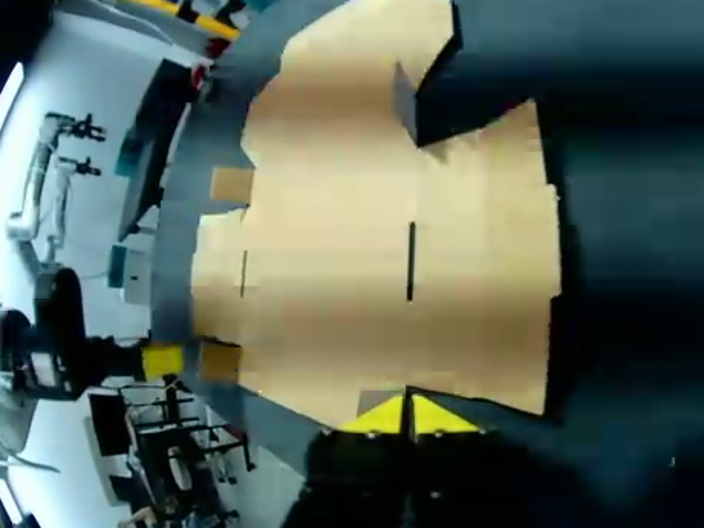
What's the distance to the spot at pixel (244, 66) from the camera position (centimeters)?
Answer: Somewhere near 45.6 cm.
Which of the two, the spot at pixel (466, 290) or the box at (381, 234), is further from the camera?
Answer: The box at (381, 234) is further.
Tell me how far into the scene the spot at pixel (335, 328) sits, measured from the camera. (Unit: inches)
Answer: About 8.3 in.
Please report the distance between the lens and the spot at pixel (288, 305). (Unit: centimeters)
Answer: Somewhere near 25.0 cm.
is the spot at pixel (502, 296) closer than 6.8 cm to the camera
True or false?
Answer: false
